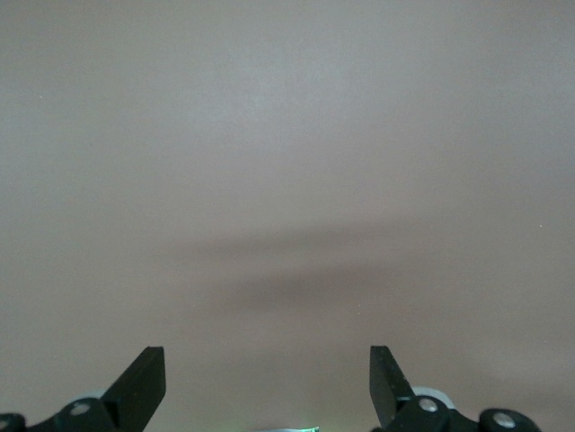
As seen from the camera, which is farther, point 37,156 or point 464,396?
point 464,396

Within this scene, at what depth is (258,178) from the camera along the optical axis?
0.568 metres

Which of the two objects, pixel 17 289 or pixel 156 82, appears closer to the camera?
pixel 156 82

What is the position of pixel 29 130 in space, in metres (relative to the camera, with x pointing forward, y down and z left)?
(0.546, -0.141, 0.414)

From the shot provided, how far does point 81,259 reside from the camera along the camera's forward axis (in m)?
0.591

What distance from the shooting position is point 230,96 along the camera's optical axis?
541 mm

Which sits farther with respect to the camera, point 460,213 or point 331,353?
point 331,353

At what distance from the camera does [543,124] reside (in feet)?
1.834

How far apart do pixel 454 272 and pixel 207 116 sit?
19.42 inches

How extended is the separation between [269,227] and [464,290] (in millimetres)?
362

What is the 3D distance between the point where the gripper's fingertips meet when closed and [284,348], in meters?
0.498

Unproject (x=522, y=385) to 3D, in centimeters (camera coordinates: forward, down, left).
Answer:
(65.6, 31.4, -44.1)

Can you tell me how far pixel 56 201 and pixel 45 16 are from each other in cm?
27.7

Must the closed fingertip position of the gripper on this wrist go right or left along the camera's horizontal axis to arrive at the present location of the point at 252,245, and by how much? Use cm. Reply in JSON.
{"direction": "left", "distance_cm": 5.3}

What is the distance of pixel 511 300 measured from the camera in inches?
24.43

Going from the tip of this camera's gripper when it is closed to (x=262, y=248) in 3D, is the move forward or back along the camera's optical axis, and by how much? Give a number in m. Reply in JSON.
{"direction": "forward", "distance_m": 0.428}

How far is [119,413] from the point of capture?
11.3 cm

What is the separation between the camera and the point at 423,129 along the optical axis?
1.827 feet

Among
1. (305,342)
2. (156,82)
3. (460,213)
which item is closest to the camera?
(156,82)

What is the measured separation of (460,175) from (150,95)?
51.4 cm

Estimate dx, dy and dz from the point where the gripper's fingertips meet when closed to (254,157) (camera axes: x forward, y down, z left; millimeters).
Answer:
(397, -162, 47)

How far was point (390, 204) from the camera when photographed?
581 mm

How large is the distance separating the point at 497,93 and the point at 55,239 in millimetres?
763

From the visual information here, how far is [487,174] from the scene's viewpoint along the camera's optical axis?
22.58 inches

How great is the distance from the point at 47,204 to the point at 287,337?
1.532ft

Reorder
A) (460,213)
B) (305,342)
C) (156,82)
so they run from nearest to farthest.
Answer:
1. (156,82)
2. (460,213)
3. (305,342)

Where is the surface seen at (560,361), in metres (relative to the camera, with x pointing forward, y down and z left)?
(0.647, 0.264, -0.505)
